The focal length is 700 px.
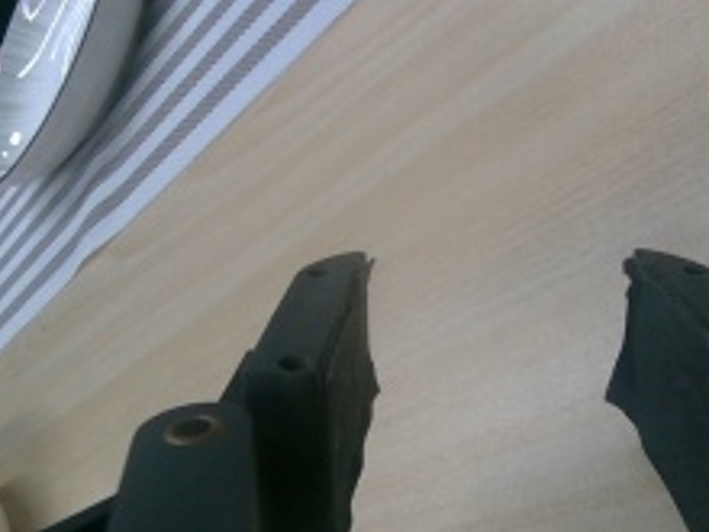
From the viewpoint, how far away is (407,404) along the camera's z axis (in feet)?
0.56

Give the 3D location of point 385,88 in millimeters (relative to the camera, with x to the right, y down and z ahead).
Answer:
(10, -52, 206)

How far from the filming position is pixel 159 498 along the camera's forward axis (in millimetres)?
61

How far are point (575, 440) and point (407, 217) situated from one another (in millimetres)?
76

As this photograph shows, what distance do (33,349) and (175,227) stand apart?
14.1 cm

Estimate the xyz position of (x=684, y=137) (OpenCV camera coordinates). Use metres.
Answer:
(0.065, -0.025, 0.130)

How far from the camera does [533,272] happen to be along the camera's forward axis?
15.1 centimetres

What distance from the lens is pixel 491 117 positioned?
0.17 metres

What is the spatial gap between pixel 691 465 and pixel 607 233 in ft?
0.23

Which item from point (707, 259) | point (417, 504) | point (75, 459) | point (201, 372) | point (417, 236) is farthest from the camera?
point (75, 459)

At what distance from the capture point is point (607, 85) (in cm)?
14.7

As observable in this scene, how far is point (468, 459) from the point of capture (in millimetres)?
153

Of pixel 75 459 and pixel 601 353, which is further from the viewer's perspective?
pixel 75 459

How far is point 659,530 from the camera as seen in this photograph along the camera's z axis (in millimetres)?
117

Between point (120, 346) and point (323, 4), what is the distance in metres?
0.16

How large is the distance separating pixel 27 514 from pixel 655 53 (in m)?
0.32

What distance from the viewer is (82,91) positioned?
13.33 inches

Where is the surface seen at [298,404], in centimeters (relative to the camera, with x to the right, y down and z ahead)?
(-0.6, 1.4, 7.3)

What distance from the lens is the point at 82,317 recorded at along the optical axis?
1.113 ft

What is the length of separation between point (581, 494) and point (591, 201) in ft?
0.19

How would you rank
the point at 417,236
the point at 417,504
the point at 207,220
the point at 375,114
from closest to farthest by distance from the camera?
the point at 417,504
the point at 417,236
the point at 375,114
the point at 207,220

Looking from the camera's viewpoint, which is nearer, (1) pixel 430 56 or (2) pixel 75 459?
(1) pixel 430 56

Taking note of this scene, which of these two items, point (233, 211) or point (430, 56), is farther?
point (233, 211)
